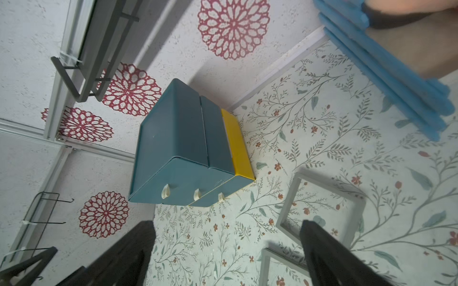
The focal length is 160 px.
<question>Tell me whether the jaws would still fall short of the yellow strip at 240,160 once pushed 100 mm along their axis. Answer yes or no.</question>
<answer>yes</answer>
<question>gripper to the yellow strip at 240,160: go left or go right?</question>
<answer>right</answer>
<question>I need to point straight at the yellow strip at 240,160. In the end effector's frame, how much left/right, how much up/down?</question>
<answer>31 mm to the right, then 128 mm down</answer>
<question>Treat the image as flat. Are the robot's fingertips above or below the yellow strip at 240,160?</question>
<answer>below</answer>
